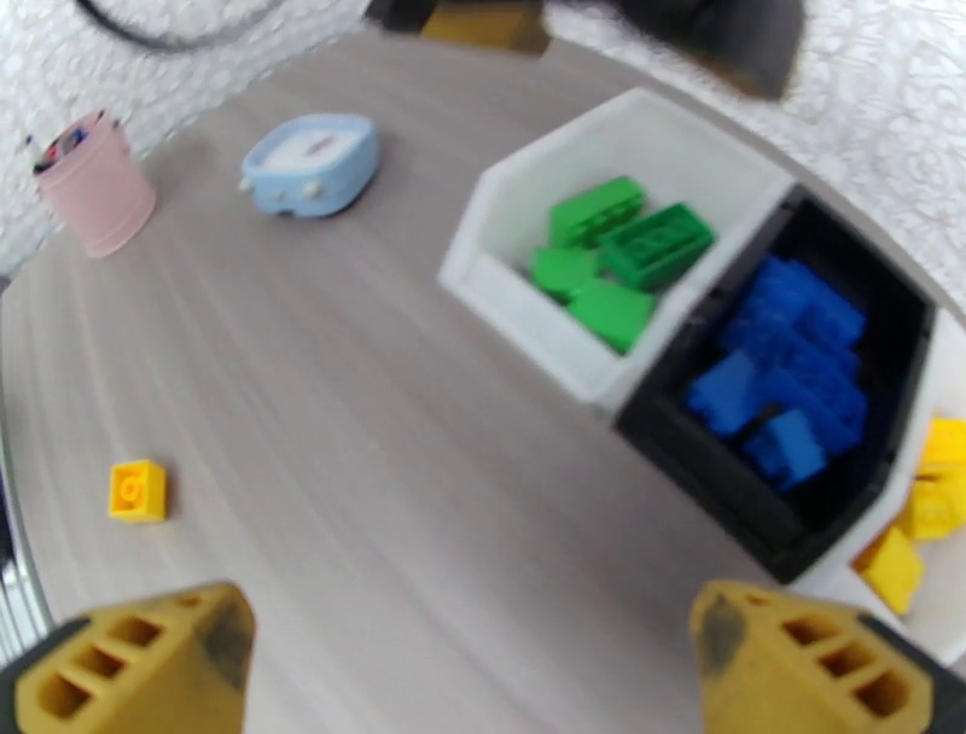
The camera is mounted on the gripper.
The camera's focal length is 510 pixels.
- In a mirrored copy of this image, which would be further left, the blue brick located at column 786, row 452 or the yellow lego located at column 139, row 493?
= the blue brick
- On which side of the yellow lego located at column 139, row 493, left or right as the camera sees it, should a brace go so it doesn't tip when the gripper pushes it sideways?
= left
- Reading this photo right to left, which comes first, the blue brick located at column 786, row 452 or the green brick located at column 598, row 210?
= the blue brick
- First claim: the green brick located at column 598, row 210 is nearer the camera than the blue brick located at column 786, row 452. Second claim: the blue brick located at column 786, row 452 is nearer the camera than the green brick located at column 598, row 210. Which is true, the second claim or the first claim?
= the second claim
